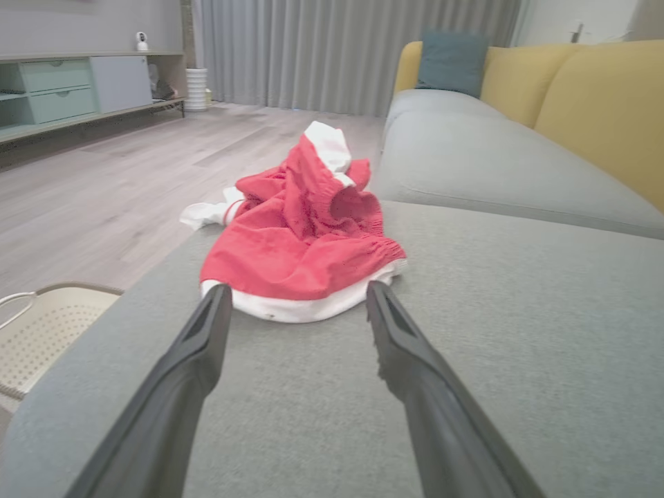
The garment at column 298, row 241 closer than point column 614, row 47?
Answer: yes
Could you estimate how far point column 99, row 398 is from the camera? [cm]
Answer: about 20.5 cm
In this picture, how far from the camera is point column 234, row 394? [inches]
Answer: about 8.4 in
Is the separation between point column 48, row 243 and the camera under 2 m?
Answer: yes
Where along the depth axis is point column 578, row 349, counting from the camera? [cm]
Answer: about 26.6 cm
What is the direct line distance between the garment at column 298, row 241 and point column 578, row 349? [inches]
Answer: about 9.7 in
